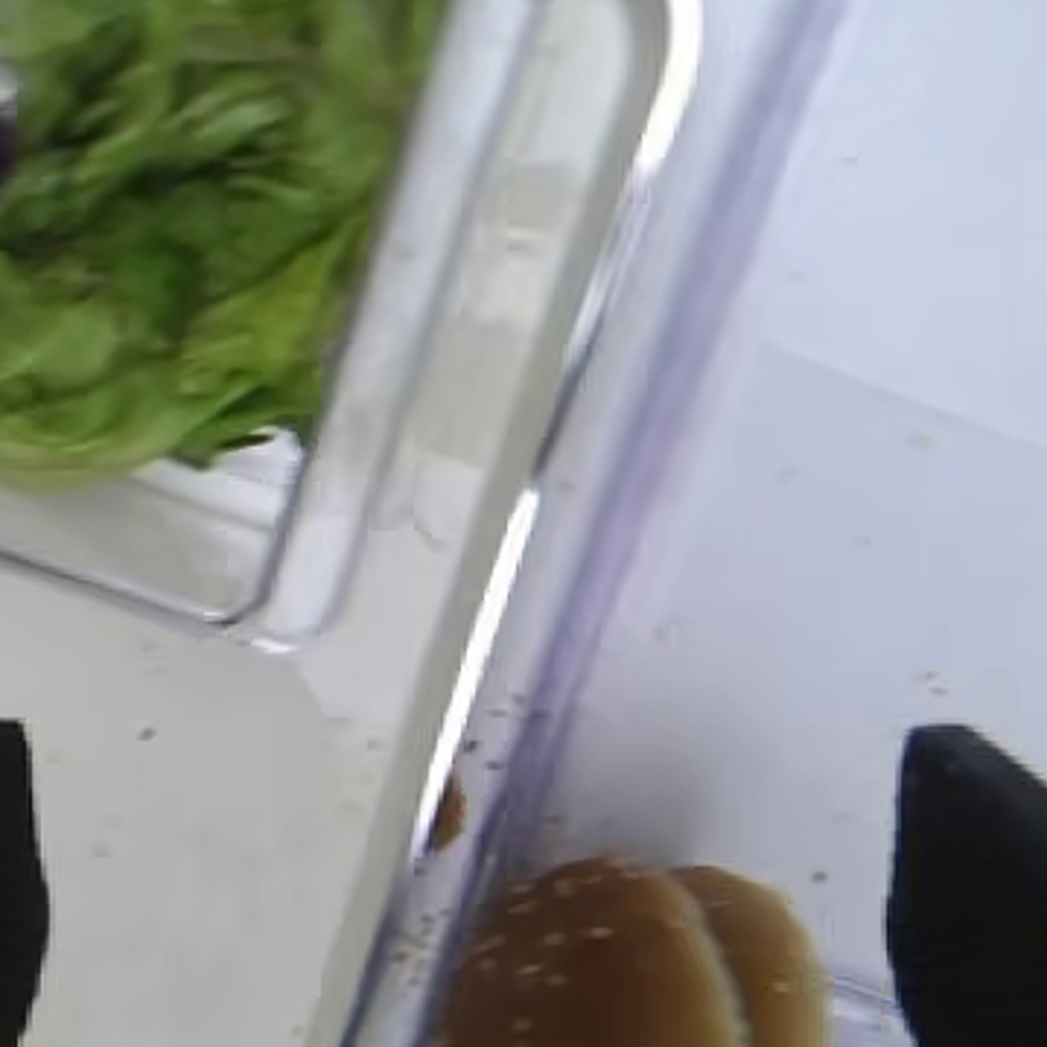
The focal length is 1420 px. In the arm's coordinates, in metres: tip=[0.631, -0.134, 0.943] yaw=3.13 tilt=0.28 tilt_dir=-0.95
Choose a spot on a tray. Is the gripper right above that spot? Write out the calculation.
Tray: pixel (243, 543)
Spot straight below the gripper: (603, 479)
Error right in the image ≈ -0.074 m
Error up in the image ≈ -0.016 m
Image right, in the arm's axes = (cos(yaw), sin(yaw)) = (cos(3.13), sin(3.13)) = (-1.000, 0.012)
Image up, in the arm's axes = (-sin(yaw), cos(yaw)) = (-0.012, -1.000)
Move = error right × image right + error up × image up = -0.074 × (-1.000, 0.012) + (-0.016) × (-0.012, -1.000) = (0.074, 0.015) m
New position = tip + move = (0.631, -0.134) + (0.074, 0.015) = (0.705, -0.119) m
Distance to move = √(0.074² + 0.015²) = 0.076 m
Lined up (within 0.02 m)? 0.076 ≥ 0.02, so no
